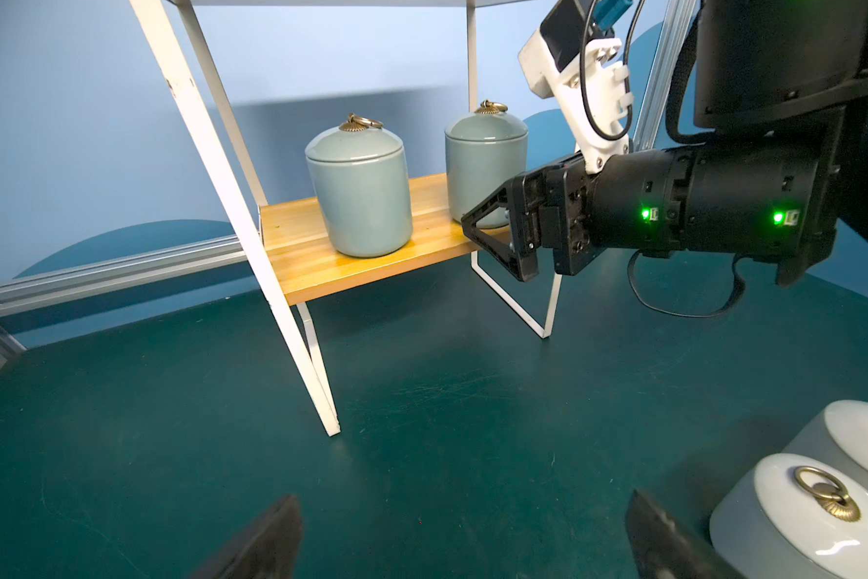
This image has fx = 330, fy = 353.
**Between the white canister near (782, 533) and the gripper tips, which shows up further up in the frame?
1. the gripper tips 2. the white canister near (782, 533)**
1

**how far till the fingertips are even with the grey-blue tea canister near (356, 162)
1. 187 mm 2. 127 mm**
1

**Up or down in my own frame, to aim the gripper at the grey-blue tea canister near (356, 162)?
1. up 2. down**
1

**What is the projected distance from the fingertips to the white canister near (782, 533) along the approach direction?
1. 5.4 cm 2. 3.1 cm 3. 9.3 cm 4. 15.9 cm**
1

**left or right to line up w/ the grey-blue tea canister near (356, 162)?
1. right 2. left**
2

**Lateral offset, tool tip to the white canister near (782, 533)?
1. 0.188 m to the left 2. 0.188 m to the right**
2

